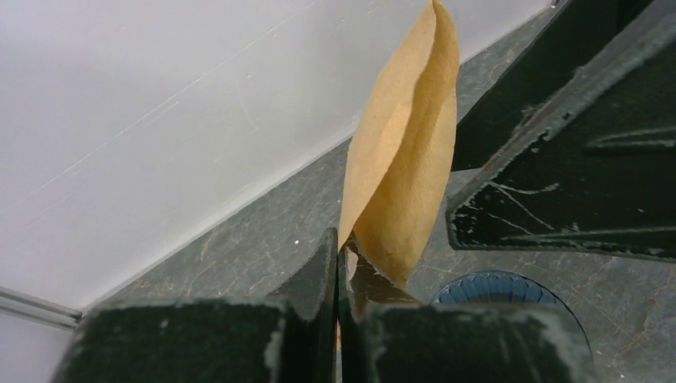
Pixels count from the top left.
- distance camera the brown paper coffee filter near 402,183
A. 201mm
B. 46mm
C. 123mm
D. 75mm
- C. 123mm
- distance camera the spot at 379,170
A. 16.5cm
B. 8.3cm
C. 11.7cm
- C. 11.7cm
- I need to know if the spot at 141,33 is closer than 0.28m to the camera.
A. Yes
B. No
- B. No
